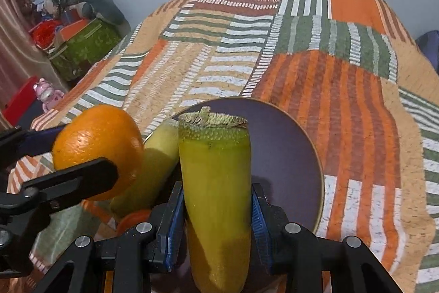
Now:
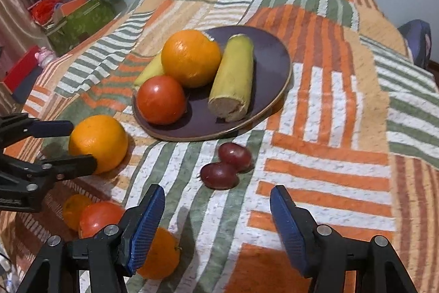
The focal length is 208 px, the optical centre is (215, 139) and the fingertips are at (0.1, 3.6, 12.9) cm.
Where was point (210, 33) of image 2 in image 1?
[212, 104]
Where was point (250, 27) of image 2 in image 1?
[263, 101]
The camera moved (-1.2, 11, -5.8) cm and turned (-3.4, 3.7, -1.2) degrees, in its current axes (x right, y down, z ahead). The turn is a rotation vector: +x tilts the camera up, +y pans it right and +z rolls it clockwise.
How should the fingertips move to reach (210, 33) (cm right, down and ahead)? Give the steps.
In image 1: (212, 104)
Lens distortion: too large to triangulate
Depth by eye ≈ 27.4 cm
Right of the camera ≈ -0.8 cm
Down from the camera ≈ -15.5 cm
From the fingertips = (right, down, depth) - fingertips = (-0.8, -15.5, 27.4) - (0.1, 3.6, 12.9) = (-0.9, -19.1, 14.5) cm
Between the fingers? no
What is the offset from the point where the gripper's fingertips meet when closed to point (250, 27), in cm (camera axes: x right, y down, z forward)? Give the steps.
In image 1: (263, 101)
Lens distortion: too large to triangulate
Depth by eye ≈ 25.1 cm
Right of the camera ≈ 4.7 cm
Down from the camera ≈ -15.3 cm
From the fingertips = (right, down, depth) - fingertips = (4.7, -15.3, 25.1) - (0.1, 3.6, 12.9) = (4.6, -18.9, 12.2) cm
Between the fingers? no
